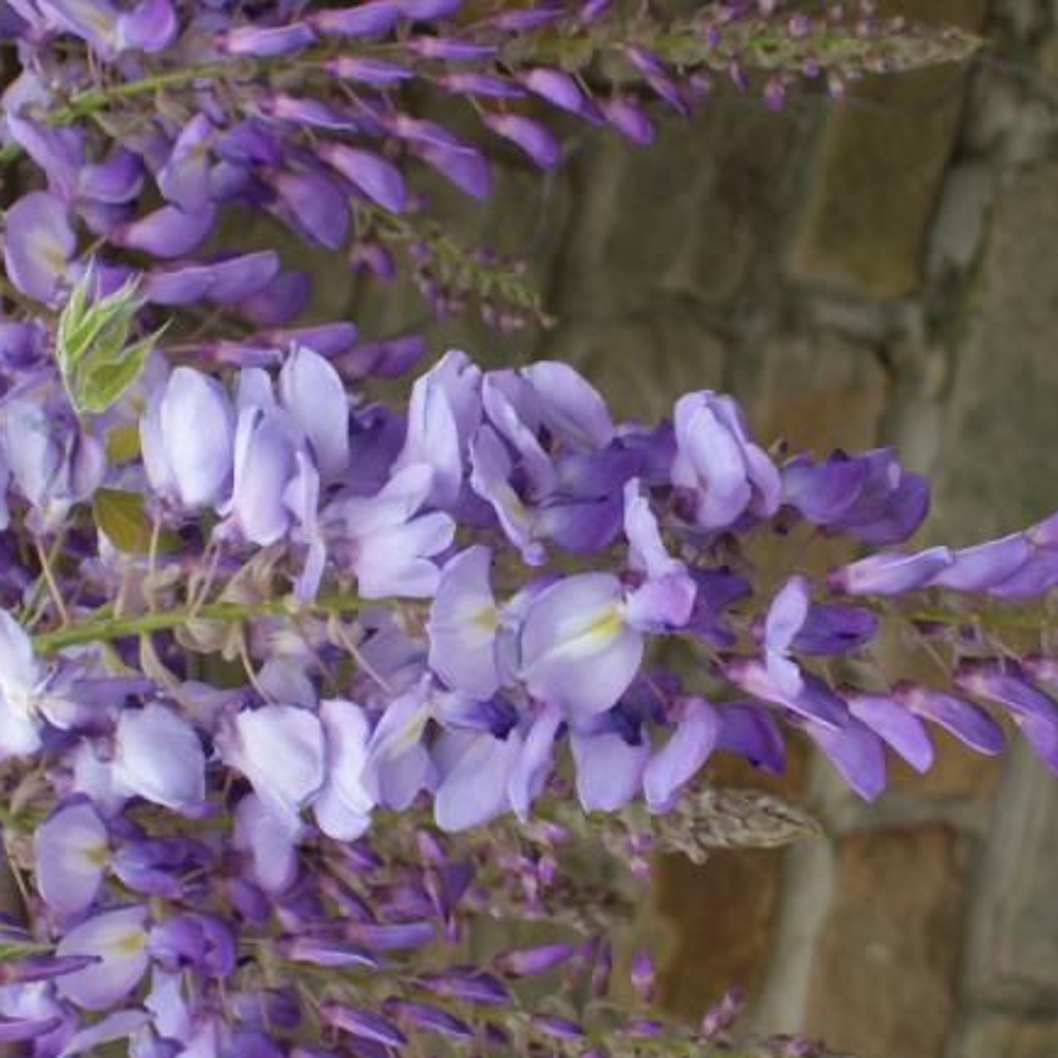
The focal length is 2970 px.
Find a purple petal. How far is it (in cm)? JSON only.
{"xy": [466, 625], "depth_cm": 57.2}
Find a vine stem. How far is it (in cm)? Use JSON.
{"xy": [205, 613], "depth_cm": 58.3}
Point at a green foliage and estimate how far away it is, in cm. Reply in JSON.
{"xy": [101, 344], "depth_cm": 59.5}
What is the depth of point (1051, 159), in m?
1.163
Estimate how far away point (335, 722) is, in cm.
59.1
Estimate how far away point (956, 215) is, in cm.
115.7
